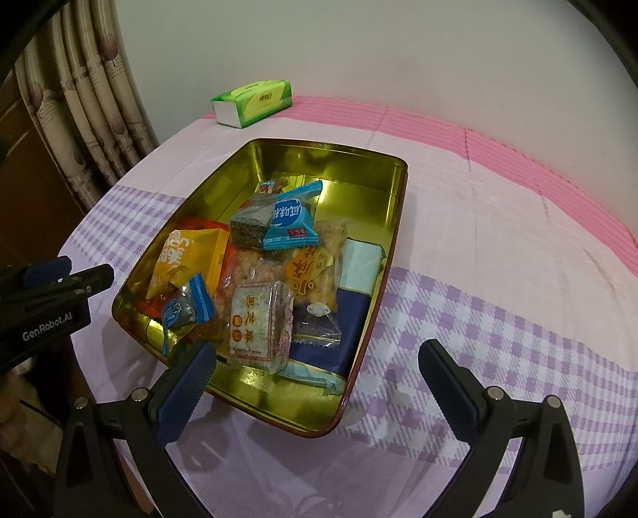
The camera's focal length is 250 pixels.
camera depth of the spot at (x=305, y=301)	5.9 inches
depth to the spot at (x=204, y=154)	12.9 inches
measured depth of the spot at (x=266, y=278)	6.9 inches
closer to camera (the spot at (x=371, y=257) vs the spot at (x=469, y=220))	the spot at (x=371, y=257)
